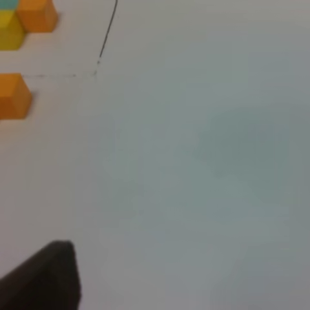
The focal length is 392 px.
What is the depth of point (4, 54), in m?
0.454
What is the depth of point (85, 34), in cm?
47.8
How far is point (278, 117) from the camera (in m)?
0.399
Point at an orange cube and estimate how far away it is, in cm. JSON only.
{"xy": [13, 96], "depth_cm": 38.1}
